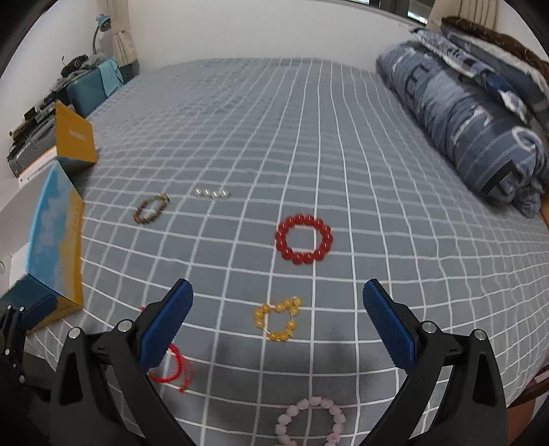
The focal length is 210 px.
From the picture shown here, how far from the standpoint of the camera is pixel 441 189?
355mm

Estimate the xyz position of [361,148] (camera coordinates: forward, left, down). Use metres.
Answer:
(0.436, -0.185, -0.170)

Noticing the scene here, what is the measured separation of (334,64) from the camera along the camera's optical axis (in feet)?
2.655

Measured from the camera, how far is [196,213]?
288mm

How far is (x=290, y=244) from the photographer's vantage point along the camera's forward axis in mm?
266

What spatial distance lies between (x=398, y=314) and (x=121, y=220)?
0.366 meters

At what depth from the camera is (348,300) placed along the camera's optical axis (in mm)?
222

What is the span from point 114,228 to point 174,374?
0.238 metres

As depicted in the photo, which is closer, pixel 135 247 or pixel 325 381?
pixel 325 381

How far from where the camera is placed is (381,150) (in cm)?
44.2

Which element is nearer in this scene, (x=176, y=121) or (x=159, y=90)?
(x=176, y=121)

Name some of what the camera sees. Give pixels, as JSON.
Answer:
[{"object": "brown bead bracelet", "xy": [151, 208]}, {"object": "red bead bracelet", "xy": [304, 238]}, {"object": "rolled blue duvet", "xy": [477, 113]}, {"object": "pink bead bracelet", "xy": [311, 424]}, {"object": "yellow bead bracelet", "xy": [277, 317]}]

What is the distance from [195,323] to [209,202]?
17.5 centimetres

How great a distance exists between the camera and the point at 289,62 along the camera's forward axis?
813 millimetres

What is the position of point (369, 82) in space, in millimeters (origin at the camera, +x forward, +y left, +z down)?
(745, -406, -645)

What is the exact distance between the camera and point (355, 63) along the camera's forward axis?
0.817 metres

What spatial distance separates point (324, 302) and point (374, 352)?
84mm
